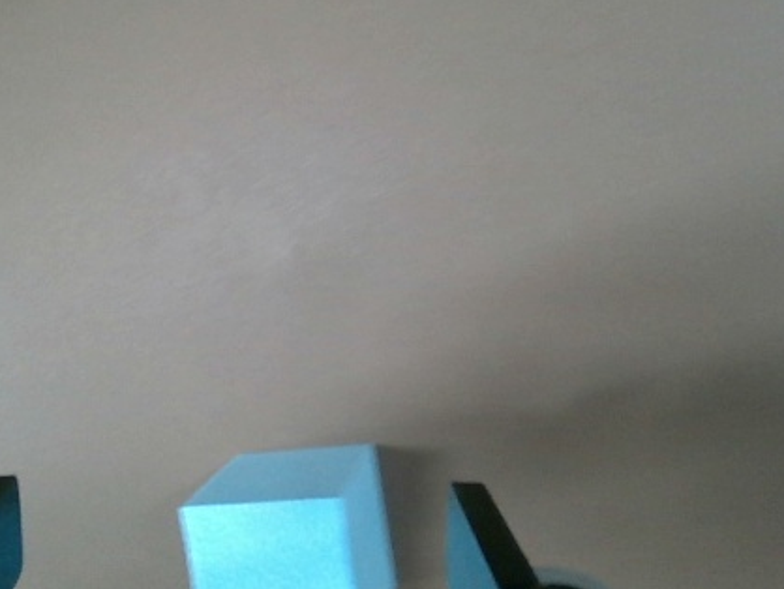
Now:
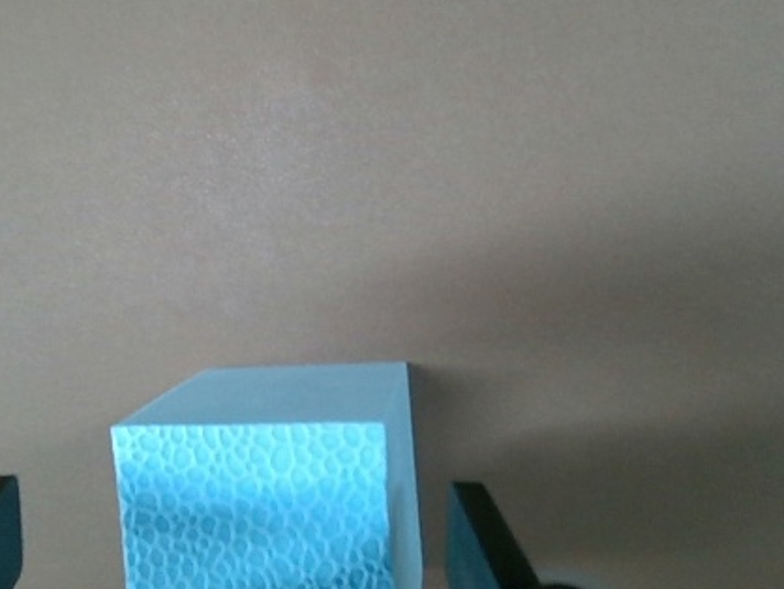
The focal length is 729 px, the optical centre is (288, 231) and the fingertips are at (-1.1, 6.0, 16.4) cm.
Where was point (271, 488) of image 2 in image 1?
[281, 541]
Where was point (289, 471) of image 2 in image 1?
[291, 530]
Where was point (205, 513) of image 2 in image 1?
[243, 559]
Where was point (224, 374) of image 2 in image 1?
[249, 458]
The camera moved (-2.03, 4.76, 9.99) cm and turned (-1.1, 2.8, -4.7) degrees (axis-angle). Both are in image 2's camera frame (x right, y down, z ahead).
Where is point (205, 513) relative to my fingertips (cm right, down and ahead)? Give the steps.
In image 1: (243, 559)
Lens distortion: small
With the camera's turn undone = (243, 559) rotated by (1.1, -2.8, 4.7) degrees = (182, 538)
Shift in y = 538 - 513 = 25 px
Pixels from centre = 538 - 231 = 307 px
Depth = (focal length · move down - pixels from centre · move ahead) / shift = (729 · 4.76 - 307 · 9.99) / 25 = (3470.04 - 3066.93) / 25 = 403.11 / 25 = 16.1 cm
Right of the camera = (x - centre x) · depth / focal length = (205 - 288) · 16.1 / 729 = -1.8 cm
Down from the camera = (y - centre y) · depth / focal length = (513 - 231) · 16.1 / 729 = 6.2 cm
Offset = (right, down, depth) - fingertips = (-1.8, 6.2, 16.1) - (-1.1, 6.0, 16.4) = (-0.7, 0.2, -0.3) cm
Is that point where the fingertips would close? yes
